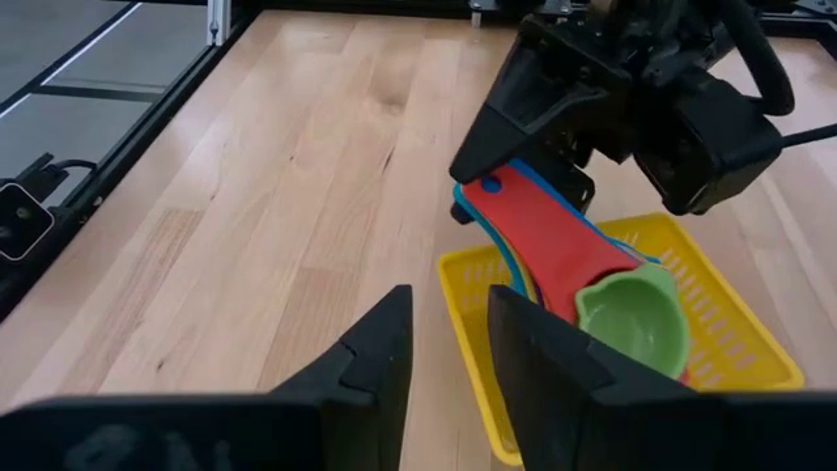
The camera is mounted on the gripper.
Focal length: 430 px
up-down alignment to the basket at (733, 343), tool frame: 8.3 cm down
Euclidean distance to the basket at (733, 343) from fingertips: 21.1 cm
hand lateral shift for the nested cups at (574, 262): 5.6 cm to the right
